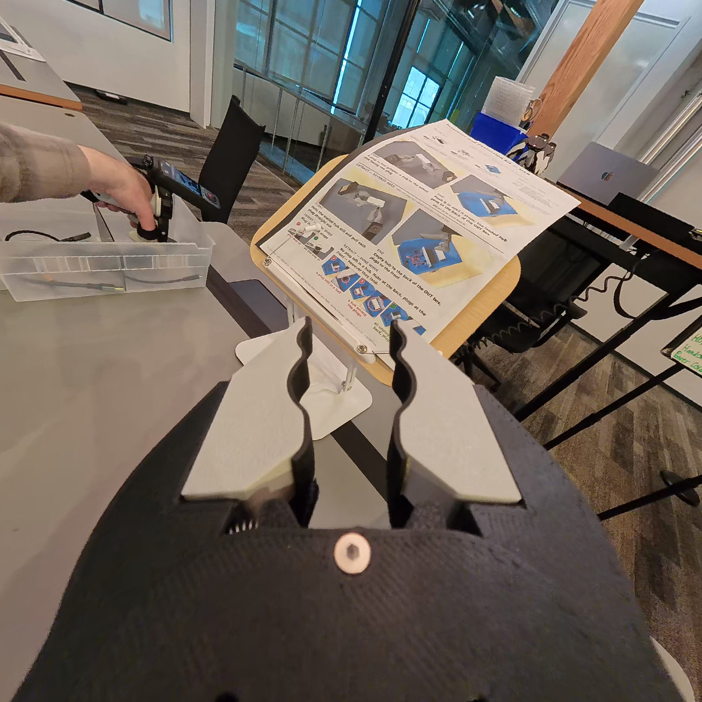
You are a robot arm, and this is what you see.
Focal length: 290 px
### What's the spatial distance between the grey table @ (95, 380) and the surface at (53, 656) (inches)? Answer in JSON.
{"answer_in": 18.1}

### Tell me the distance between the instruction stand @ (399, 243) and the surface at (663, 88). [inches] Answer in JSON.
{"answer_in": 147.7}

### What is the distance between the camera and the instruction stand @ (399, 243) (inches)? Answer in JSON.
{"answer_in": 15.5}

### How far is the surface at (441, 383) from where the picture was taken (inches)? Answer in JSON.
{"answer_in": 3.7}

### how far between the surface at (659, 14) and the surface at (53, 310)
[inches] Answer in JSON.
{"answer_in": 168.6}

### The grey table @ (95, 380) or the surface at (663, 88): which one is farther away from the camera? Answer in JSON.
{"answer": "surface at (663, 88)"}

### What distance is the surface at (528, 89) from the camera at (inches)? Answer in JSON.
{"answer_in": 43.8}

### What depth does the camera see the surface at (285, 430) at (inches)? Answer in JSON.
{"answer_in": 3.0}

